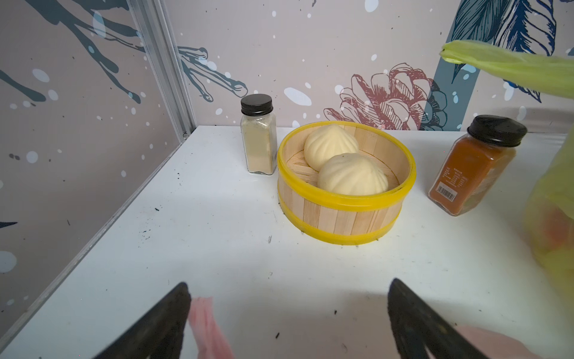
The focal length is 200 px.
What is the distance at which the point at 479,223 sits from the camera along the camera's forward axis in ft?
0.795

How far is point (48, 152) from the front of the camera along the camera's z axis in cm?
24.2

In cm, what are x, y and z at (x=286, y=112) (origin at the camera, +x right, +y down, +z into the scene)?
(0.3, -13.7, 47.0)

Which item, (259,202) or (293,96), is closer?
(259,202)

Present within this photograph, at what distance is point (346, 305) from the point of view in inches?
6.92

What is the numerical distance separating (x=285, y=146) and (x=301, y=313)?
175 mm

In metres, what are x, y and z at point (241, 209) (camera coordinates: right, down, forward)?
(-0.059, 0.042, 0.265)

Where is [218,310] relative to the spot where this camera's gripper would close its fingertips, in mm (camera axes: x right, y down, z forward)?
(-59, 59, 79)

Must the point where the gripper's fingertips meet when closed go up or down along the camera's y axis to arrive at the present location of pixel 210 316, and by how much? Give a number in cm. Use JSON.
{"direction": "down", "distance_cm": 6.2}

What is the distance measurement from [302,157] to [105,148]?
305 millimetres

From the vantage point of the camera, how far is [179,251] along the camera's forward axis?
22.0 centimetres

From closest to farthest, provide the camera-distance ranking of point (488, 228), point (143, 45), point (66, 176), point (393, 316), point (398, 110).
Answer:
1. point (393, 316)
2. point (488, 228)
3. point (66, 176)
4. point (143, 45)
5. point (398, 110)

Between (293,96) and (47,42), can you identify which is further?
(293,96)

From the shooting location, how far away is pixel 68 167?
0.862 feet

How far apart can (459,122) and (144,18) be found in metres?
0.664

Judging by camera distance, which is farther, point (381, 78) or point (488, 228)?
point (381, 78)

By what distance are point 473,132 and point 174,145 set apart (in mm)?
526

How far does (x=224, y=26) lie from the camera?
389 millimetres

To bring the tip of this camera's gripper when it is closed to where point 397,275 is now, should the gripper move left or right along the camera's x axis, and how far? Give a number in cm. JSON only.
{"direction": "right", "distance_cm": 11.0}

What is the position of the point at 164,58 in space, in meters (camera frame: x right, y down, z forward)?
(-0.241, -0.216, 0.399)

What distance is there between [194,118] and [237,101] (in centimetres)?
11.8

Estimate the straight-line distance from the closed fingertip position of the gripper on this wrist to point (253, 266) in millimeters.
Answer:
119

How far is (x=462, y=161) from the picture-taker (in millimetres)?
223

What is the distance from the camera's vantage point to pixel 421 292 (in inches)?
7.30

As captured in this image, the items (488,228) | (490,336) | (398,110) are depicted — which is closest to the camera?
(490,336)

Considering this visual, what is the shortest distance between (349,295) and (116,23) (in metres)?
0.485

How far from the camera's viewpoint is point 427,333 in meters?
0.069
